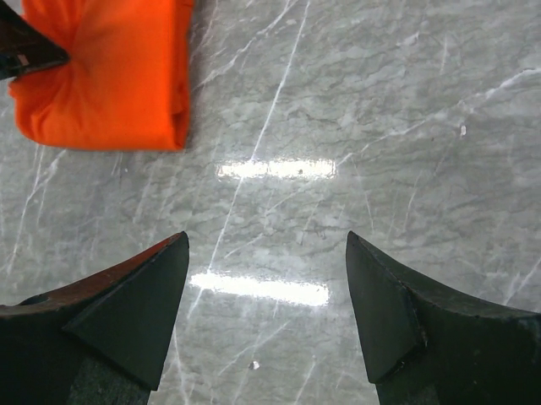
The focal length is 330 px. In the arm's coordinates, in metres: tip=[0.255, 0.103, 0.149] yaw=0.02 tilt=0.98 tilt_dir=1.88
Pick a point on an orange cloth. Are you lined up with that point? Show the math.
Orange cloth: at (119, 96)
Going straight down, the gripper lands at: (338, 230)
Error right in the picture: about -0.220 m
Error up in the picture: about 0.135 m
Picture right, in the arm's axes = (cos(yaw), sin(yaw)) = (cos(0.02), sin(0.02)) = (1.000, 0.020)
Picture up, in the arm's axes = (-sin(yaw), cos(yaw)) = (-0.020, 1.000)
Move = error right * picture right + error up * picture up = -0.220 * (1.000, 0.020) + 0.135 * (-0.020, 1.000) = (-0.223, 0.131) m
Goal = tip + move = (0.255, 0.103) + (-0.223, 0.131) = (0.032, 0.234) m
Length of the move = sqrt((-0.223)^2 + 0.131^2) = 0.259 m
Lined up (within 0.02 m)? 0.259 >= 0.02, so no
